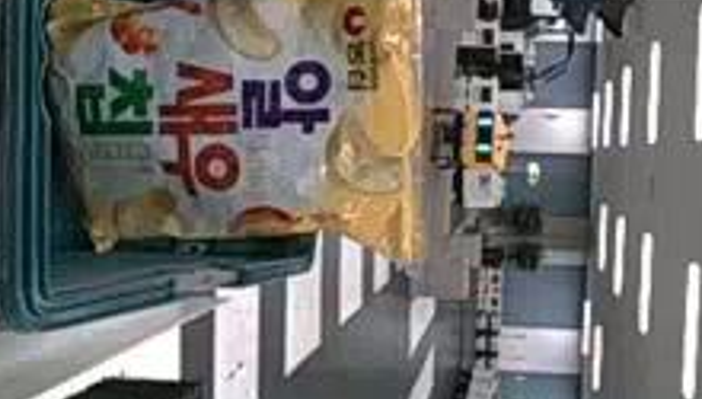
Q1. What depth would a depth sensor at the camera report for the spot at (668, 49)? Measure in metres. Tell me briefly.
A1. That's 7.41m.

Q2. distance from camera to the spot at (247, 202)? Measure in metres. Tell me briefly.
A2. I'd estimate 0.43m.

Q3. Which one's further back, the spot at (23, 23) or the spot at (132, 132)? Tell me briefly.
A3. The spot at (132, 132), I'd say.

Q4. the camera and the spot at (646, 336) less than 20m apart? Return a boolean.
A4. true

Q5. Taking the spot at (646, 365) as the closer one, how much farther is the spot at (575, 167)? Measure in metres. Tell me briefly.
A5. 4.95m behind.

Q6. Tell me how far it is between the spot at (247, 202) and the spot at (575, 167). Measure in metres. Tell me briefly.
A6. Somewhere around 13.08m.

